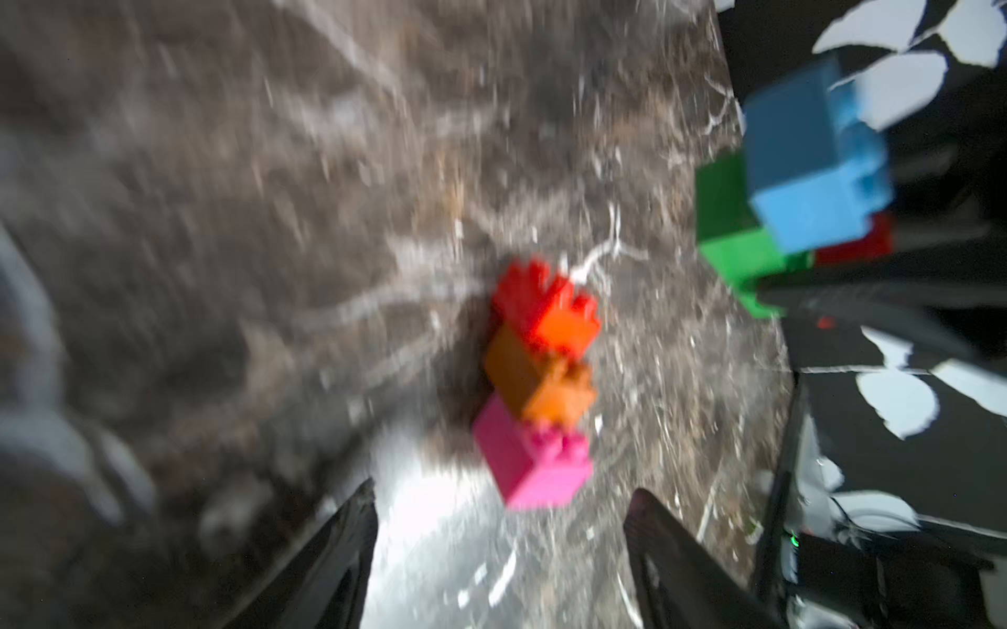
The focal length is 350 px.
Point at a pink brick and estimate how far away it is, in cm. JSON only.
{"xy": [540, 462], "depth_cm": 11.3}
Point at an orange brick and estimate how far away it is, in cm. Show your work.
Position in the image: (547, 391)
Edge pixels: (484, 356), (587, 409)
Size in the image = √((587 − 484)² + (409 − 356)²) = 116 px
True size ≈ 4.4 cm
Depth = focal length × true size ÷ size in the image = 350 × 4.4 ÷ 116 = 13.3 cm
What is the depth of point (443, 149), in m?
0.143
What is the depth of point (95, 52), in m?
0.080
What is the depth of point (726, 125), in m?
0.431
